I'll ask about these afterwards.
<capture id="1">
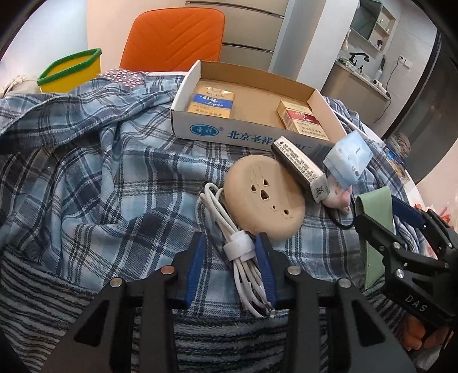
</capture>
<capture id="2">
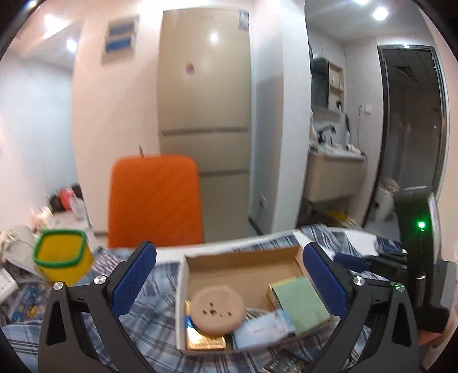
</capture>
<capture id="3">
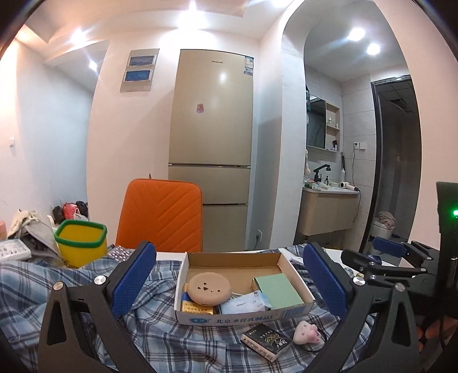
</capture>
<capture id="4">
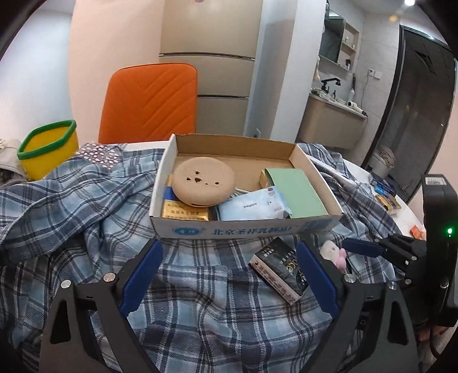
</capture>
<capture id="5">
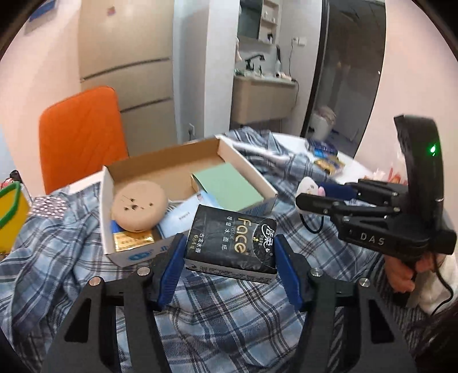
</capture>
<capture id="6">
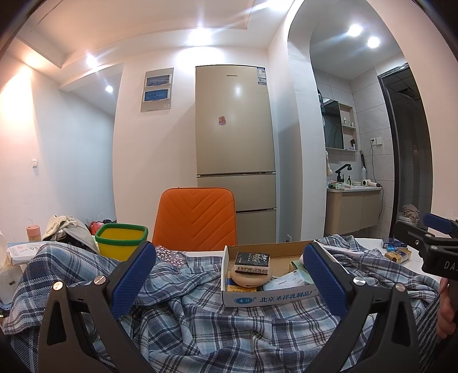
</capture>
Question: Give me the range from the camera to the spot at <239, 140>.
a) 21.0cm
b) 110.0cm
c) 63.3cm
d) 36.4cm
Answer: b

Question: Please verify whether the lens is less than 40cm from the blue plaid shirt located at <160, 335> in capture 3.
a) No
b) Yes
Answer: b

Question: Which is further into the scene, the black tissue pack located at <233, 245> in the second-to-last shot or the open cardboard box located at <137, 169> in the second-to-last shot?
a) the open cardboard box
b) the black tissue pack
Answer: a

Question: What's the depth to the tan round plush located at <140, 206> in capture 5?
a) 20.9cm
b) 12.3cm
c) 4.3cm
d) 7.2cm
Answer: a

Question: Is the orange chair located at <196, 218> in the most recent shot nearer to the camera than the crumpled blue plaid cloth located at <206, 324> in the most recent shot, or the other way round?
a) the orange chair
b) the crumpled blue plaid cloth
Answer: b

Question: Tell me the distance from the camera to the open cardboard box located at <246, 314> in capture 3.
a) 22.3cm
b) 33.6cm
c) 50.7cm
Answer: a

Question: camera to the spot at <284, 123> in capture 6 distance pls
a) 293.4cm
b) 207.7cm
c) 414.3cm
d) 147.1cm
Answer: d

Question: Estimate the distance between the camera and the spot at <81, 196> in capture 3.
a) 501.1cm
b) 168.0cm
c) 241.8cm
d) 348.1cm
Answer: c

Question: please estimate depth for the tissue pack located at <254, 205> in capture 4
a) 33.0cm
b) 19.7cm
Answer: b

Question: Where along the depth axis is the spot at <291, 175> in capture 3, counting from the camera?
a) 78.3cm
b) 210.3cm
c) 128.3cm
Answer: c

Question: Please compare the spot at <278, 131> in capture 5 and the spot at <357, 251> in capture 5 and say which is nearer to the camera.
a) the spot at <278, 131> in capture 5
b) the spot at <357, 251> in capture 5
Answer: b

